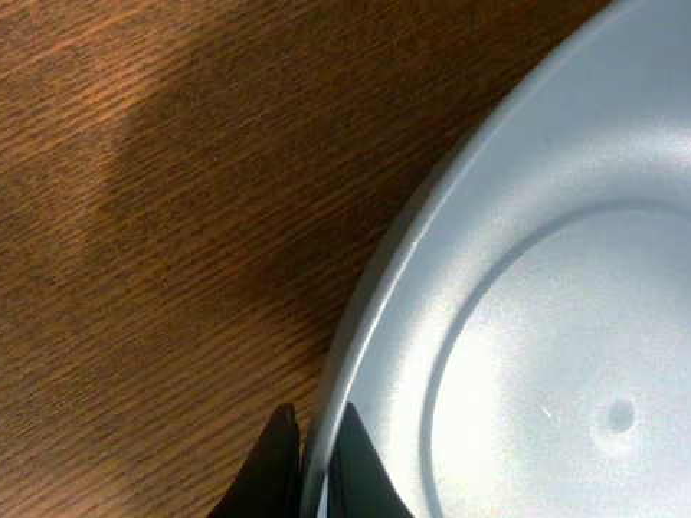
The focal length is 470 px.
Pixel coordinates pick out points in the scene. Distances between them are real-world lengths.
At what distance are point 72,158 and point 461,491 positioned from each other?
0.117m

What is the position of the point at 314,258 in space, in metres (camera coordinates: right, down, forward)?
(-0.007, 0.000, 0.106)

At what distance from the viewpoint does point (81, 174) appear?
8.9 centimetres

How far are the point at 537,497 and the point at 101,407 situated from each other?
11.2cm

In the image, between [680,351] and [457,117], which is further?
[680,351]

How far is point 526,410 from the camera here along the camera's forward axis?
0.396 ft

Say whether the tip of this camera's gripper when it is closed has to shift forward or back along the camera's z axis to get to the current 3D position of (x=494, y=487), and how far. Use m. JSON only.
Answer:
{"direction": "forward", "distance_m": 0.028}

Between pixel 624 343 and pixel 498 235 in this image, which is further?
pixel 624 343

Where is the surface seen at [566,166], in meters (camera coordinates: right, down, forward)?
(0.049, -0.021, 0.109)

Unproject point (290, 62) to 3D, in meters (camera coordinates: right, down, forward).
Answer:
(-0.012, -0.042, 0.100)

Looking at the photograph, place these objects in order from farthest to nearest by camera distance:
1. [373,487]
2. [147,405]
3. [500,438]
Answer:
1. [500,438]
2. [147,405]
3. [373,487]

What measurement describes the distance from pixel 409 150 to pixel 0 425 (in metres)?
0.106

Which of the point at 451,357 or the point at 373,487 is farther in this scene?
the point at 451,357

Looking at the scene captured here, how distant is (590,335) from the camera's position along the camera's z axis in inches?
4.89

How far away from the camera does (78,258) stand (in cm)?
9.1

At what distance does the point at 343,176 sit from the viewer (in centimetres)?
10.6

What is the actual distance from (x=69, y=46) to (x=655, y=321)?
0.154m

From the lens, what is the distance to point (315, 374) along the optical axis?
4.28 inches

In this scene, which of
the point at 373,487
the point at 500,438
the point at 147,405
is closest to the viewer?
the point at 373,487

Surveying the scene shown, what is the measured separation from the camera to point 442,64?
0.110 m

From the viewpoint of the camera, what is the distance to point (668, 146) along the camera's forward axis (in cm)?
11.7

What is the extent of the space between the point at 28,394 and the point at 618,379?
14.3 centimetres

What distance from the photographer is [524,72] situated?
0.382ft

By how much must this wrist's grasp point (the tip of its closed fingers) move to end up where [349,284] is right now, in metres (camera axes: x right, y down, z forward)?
(0.010, -0.029, 0.014)

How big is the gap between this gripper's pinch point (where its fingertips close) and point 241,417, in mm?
18

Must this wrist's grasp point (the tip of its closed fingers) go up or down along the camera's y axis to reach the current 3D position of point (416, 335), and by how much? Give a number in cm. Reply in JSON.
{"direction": "up", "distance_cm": 1.7}

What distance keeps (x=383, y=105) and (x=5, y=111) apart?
3.07 inches
